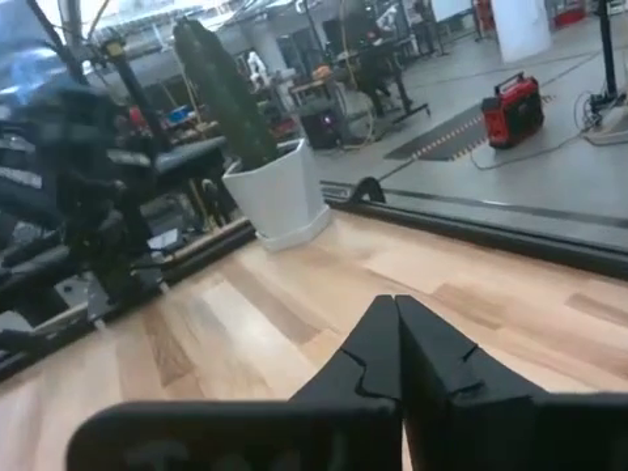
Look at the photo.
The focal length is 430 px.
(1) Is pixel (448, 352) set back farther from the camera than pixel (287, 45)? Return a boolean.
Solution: false
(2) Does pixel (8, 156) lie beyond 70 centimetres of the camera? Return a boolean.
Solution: false
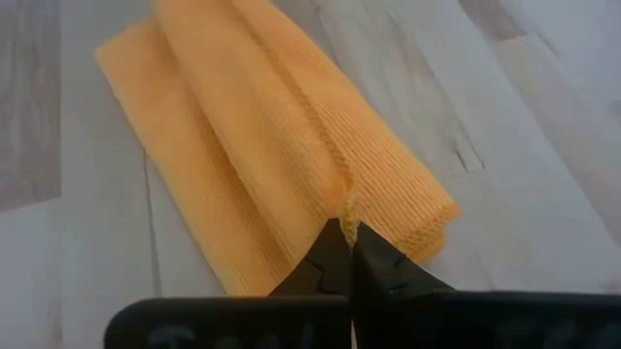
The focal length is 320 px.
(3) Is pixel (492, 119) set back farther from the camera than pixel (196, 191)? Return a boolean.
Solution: true
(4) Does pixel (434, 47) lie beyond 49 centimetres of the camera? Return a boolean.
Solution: false
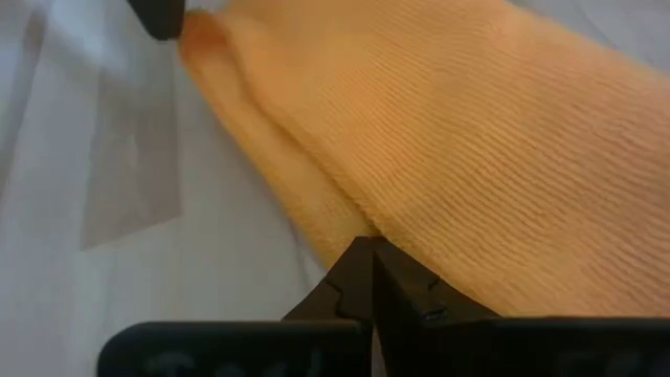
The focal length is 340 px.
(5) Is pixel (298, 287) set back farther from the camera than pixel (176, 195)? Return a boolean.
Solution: false
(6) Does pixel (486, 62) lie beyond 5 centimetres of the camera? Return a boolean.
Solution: true
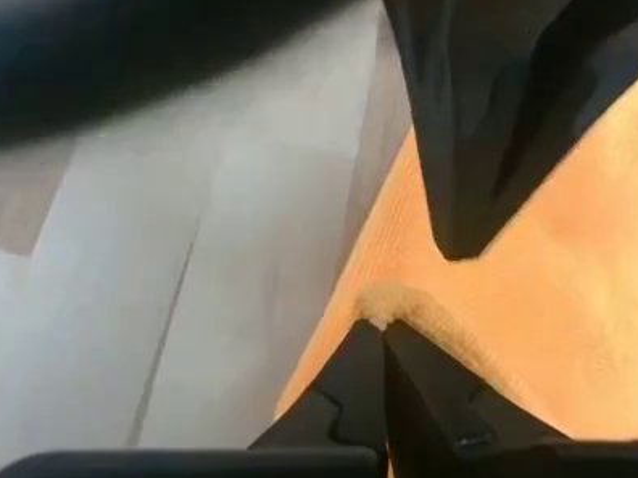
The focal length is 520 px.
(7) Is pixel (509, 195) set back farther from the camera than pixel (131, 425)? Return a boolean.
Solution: false
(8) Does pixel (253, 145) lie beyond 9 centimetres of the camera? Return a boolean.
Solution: true
